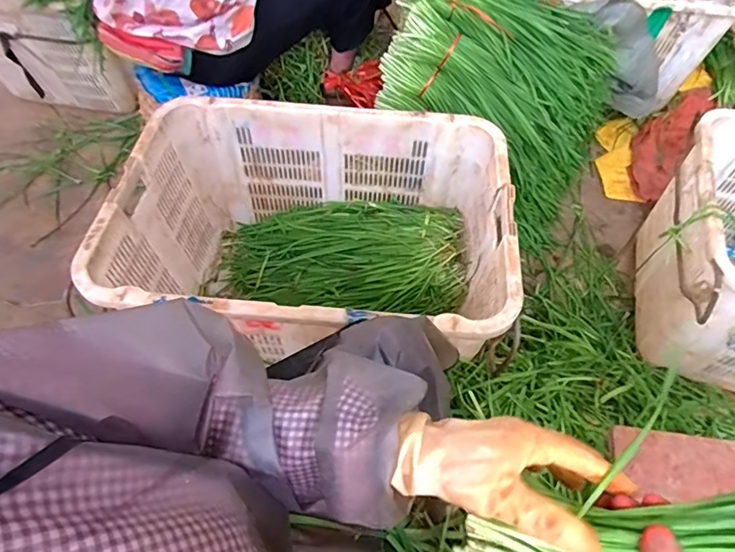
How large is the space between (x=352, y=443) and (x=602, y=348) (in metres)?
0.840

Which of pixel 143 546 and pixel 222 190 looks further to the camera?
pixel 222 190

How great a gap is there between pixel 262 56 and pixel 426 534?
1.002 metres

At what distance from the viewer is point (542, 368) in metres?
0.821

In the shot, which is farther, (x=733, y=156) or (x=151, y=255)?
(x=733, y=156)

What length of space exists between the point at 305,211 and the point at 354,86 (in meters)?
0.417

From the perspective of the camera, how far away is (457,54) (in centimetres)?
99.3

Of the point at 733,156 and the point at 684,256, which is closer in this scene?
the point at 684,256

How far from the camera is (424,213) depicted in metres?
1.074

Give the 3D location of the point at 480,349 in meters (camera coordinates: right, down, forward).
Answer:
(0.187, 0.121, 0.794)

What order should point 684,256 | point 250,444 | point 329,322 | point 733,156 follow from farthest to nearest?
point 733,156 → point 684,256 → point 329,322 → point 250,444

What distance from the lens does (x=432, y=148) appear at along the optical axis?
971mm

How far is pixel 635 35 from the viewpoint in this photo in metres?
1.157

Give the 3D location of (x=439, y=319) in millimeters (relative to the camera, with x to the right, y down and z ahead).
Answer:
(101, 61, 674)

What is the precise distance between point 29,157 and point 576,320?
1500 mm

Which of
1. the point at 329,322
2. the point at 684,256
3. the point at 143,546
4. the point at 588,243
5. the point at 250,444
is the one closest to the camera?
the point at 143,546

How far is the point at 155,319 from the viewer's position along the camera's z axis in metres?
0.360

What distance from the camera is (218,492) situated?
0.292 metres

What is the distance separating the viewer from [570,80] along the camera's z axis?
100.4cm

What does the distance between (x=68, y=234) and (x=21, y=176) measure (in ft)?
0.791

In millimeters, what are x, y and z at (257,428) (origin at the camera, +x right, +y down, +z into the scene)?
(-82, 113, 355)

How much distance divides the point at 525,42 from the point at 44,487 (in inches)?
42.25

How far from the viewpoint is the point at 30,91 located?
132.8cm
